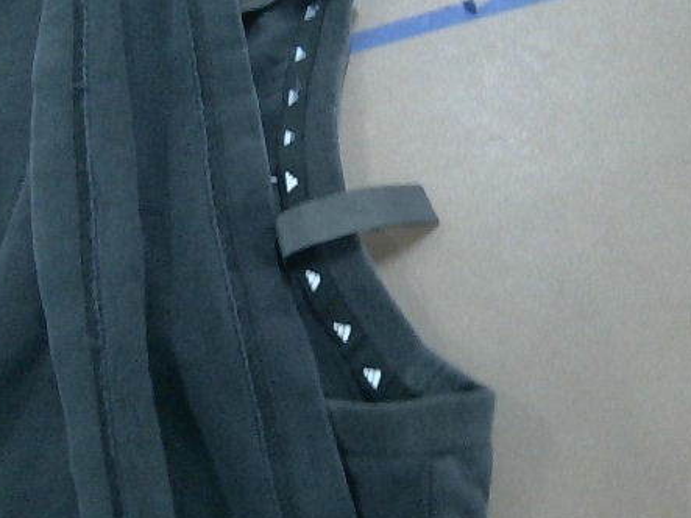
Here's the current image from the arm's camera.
Now find how far point x=81, y=225 is from point x=523, y=136. I need it in metres.
Answer: 0.156
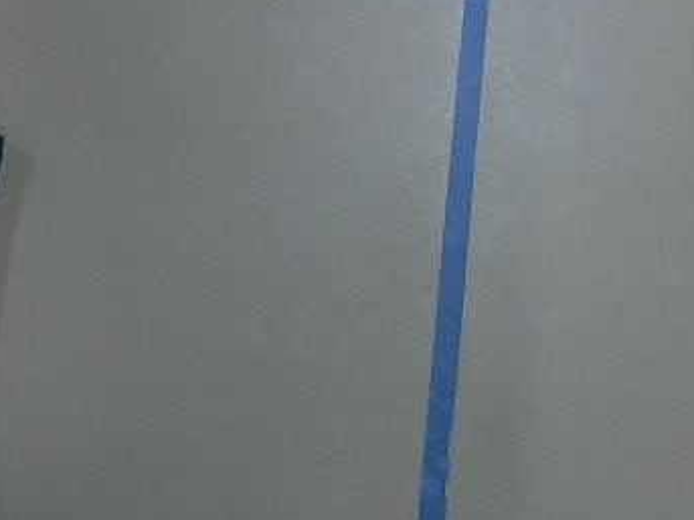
Now find how far point x=680, y=79 is from point x=632, y=359. I need it in metres.
Answer: 0.120
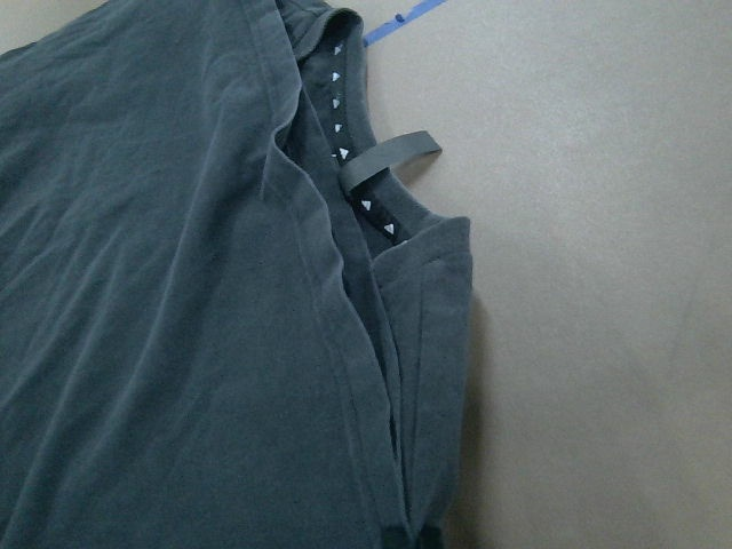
Now find how far point x=66, y=381 is from point x=380, y=221. I need it in metres.
Answer: 0.190
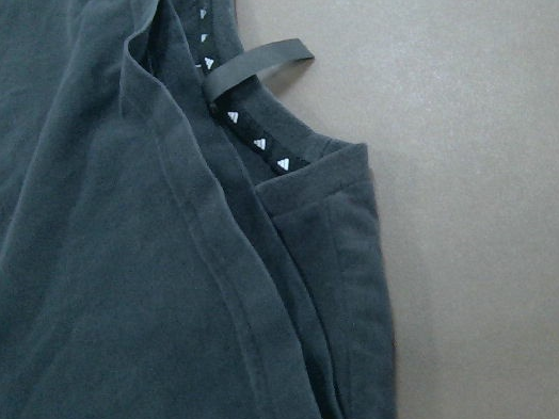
Now find how far point x=1, y=373 is from point x=376, y=279. I need it in metres.
Answer: 0.163
